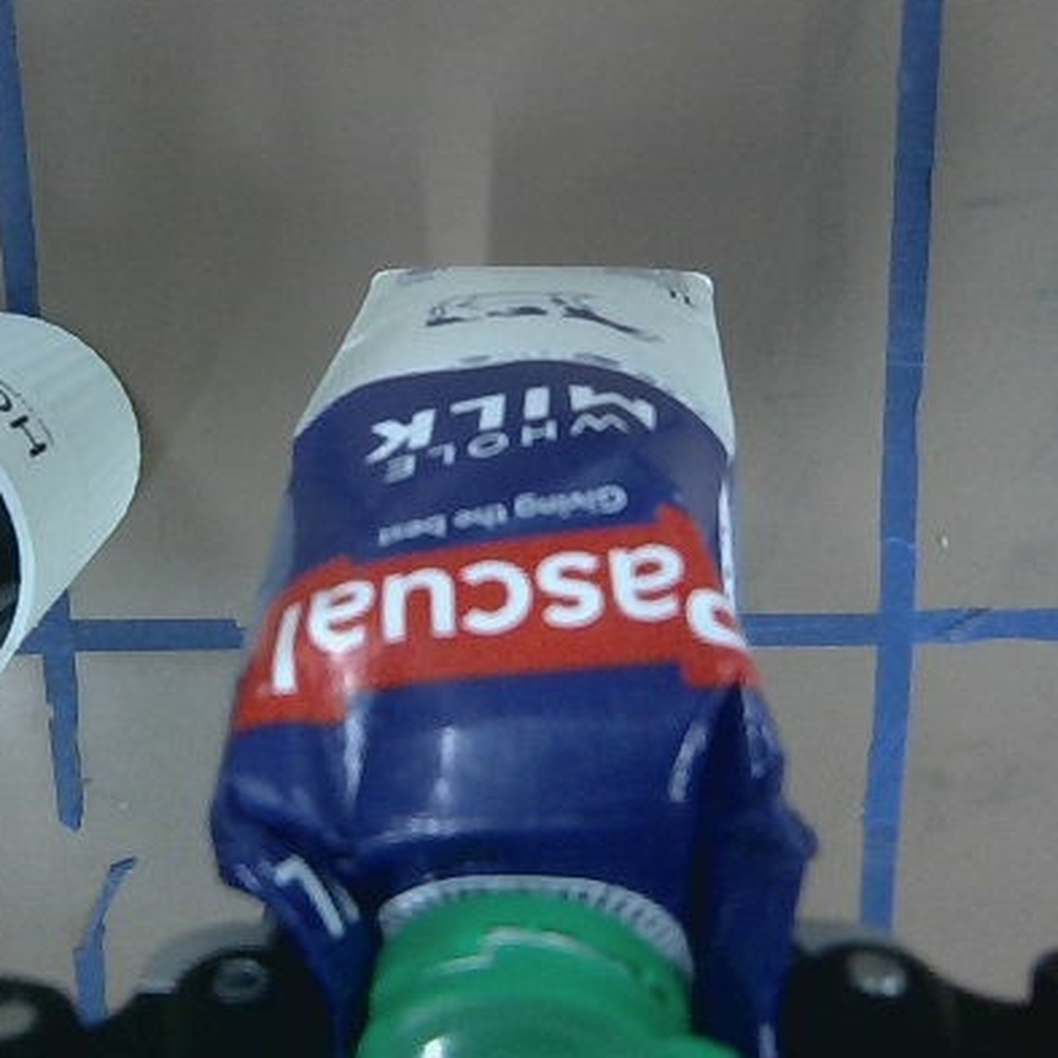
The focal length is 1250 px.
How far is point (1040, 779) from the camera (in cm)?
36.5
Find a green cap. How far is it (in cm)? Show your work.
Location: (494, 975)
Edge pixels: (375, 974), (677, 974)
Size in pixels = 677 - 375 = 302 px
Physical size ~ 2.7 cm
Depth = focal length * physical size / size in pixels = 1250 * 2.7 / 302 = 11.2 cm
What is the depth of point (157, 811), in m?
0.387
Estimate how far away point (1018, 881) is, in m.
0.373
